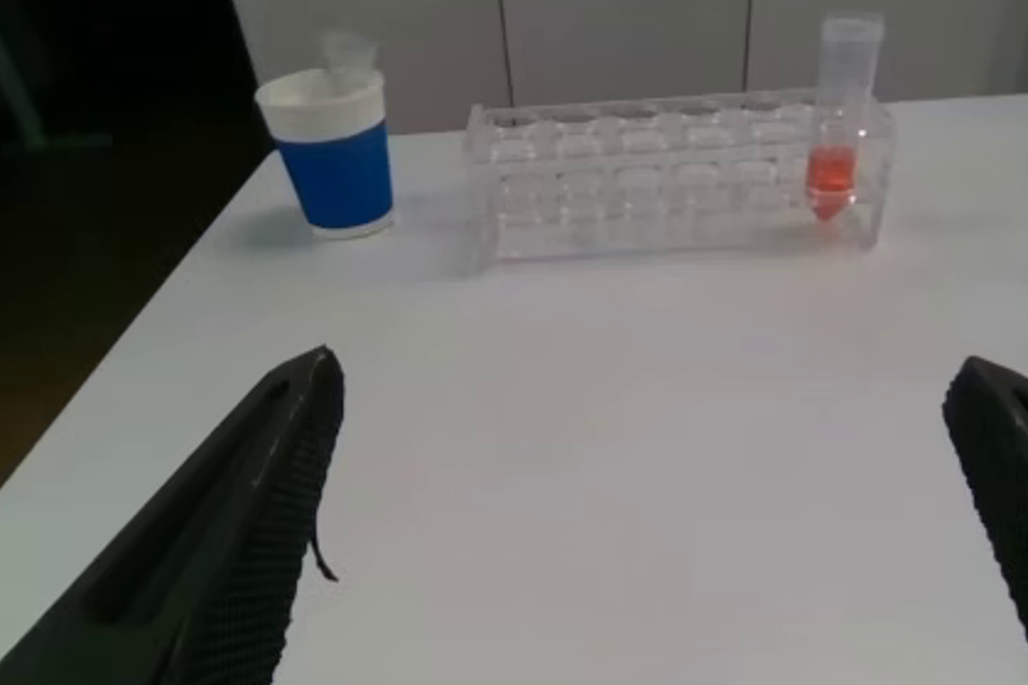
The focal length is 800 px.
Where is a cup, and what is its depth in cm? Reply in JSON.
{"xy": [325, 123], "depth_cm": 46.8}
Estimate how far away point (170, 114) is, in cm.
317.6
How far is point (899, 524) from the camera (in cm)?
30.3
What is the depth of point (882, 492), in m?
0.316
